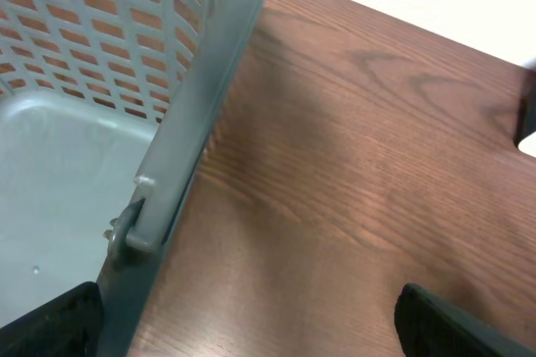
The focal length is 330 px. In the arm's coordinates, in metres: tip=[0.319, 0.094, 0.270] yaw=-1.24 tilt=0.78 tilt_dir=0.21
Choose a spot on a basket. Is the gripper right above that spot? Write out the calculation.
Basket: at (74, 86)
Spot straight below the gripper: (216, 294)
Error right in the picture: about -0.152 m
Error up in the picture: about 0.200 m
Picture right, in the arm's axes = (cos(yaw), sin(yaw)) = (cos(-1.24), sin(-1.24)) = (0.325, -0.946)
Picture up, in the arm's axes = (-sin(yaw), cos(yaw)) = (0.946, 0.325)
Move = error right * picture right + error up * picture up = -0.152 * (0.325, -0.946) + 0.200 * (0.946, 0.325) = (0.140, 0.209) m
Goal = tip + move = (0.319, 0.094) + (0.140, 0.209) = (0.459, 0.303) m
Distance to move = sqrt(0.140^2 + 0.209^2) = 0.252 m
Lined up (within 0.02 m)? 0.252 >= 0.02, so no
